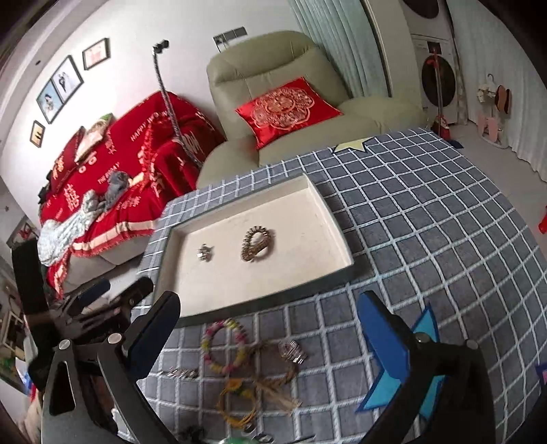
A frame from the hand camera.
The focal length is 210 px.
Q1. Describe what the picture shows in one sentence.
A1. A black gripper reaches over a table with a dark checked cloth, where a shallow cream tray and scattered bracelets and trinkets lie, with a green armchair and a red-covered sofa behind.

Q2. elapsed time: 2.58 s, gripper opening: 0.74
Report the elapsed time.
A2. 2.58 s

Q3. what depth is pixel (341, 163) at
A3. Close to 40.3 centimeters.

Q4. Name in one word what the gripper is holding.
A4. Nothing

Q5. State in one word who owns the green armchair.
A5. Unknown

